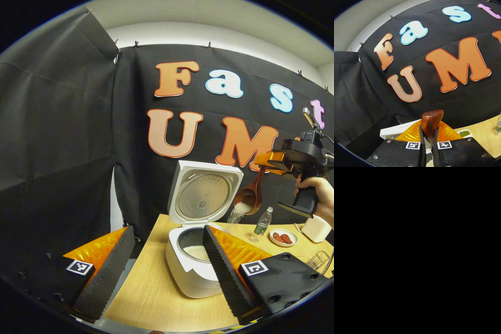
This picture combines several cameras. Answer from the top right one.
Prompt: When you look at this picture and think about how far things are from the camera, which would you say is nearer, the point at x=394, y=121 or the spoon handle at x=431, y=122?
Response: spoon handle at x=431, y=122

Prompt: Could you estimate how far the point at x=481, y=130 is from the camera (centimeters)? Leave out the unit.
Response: 34.7

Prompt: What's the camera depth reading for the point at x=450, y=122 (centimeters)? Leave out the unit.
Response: 56.9

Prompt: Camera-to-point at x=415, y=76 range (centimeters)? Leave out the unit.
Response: 57.7

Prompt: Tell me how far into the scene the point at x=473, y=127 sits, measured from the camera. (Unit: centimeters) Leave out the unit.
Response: 43.5

